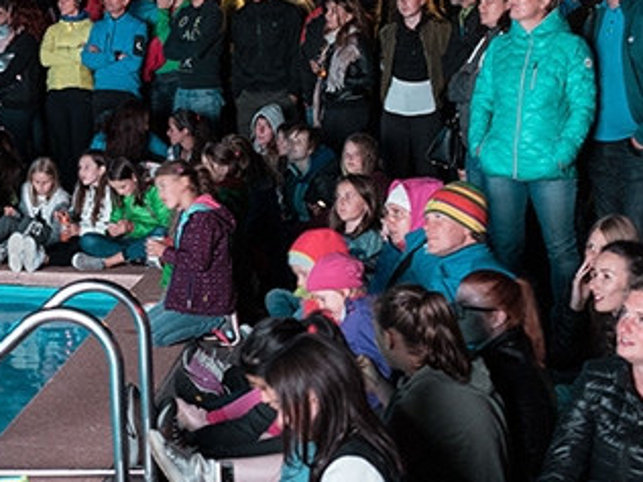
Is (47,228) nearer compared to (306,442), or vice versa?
(306,442)

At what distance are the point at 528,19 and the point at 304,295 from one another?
6.21 ft

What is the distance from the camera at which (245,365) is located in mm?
5414

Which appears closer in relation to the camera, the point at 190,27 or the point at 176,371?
the point at 176,371

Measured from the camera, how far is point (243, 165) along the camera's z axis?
400 inches

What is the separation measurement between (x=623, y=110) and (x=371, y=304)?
2.09m

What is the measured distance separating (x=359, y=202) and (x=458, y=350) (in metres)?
3.28

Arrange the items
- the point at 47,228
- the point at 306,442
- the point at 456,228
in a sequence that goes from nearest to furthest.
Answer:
the point at 306,442 < the point at 456,228 < the point at 47,228

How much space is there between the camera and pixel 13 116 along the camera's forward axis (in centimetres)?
1335

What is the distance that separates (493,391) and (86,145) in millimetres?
8034

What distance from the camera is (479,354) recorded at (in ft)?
19.8

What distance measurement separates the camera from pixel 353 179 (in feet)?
28.9

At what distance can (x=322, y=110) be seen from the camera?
451 inches

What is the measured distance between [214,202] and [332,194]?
2009 millimetres

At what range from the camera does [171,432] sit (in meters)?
7.02

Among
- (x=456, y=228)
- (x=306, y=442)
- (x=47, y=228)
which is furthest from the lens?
(x=47, y=228)

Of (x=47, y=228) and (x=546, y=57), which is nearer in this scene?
(x=546, y=57)

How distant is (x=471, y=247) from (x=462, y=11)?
12.5ft

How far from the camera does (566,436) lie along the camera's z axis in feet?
17.3

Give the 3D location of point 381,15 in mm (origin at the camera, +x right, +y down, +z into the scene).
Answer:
(374, -1424, 11933)

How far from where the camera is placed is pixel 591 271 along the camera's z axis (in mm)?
6160

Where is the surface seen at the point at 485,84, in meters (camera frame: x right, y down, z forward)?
(0.73, -0.70, 8.54)

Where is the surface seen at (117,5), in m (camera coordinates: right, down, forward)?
(-1.39, -1.61, 12.73)
